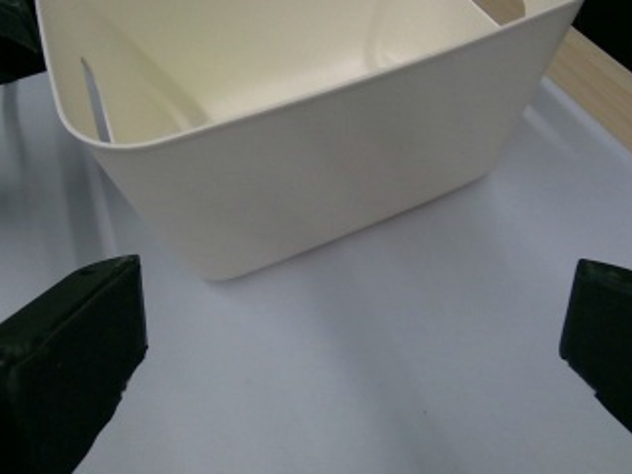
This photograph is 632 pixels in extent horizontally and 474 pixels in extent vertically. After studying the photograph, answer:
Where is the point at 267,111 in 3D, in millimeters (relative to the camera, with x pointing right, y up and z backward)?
(-19, 48, -165)

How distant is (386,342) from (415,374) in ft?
0.082

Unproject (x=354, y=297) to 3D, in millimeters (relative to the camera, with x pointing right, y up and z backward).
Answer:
(25, -40, -283)

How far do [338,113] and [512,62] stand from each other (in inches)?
3.74

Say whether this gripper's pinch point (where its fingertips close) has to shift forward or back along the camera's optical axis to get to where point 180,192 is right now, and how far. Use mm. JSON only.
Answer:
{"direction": "forward", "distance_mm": 79}

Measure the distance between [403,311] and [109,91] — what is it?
235 millimetres

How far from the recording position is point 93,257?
0.995ft

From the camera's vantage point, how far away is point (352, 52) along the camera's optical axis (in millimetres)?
382

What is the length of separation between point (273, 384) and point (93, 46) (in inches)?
9.29

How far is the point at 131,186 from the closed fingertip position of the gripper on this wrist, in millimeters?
114

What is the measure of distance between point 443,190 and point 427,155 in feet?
0.203

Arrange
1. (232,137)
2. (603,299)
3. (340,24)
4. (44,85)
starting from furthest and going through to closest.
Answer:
1. (44,85)
2. (340,24)
3. (232,137)
4. (603,299)

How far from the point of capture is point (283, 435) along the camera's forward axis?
243 millimetres

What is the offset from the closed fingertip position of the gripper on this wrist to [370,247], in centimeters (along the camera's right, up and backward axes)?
(3.1, -0.1, -18.8)

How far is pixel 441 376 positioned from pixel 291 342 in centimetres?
9.2

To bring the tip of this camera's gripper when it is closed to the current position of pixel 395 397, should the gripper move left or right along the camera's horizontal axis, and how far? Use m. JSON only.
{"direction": "right", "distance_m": 0.040}

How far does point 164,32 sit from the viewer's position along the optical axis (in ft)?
1.005

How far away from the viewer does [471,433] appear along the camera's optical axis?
24.0 cm

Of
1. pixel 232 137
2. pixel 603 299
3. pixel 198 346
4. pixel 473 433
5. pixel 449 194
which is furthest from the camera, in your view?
pixel 449 194

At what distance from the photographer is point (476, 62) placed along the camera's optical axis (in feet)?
0.642

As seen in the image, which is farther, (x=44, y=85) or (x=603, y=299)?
(x=44, y=85)

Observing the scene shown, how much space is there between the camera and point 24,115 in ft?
1.225

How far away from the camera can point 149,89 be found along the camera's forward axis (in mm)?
325

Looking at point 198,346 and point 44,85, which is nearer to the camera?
point 198,346

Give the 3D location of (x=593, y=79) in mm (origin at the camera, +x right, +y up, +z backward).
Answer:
(254, 144, -394)

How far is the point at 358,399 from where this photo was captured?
0.823 feet

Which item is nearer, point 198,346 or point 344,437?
point 344,437
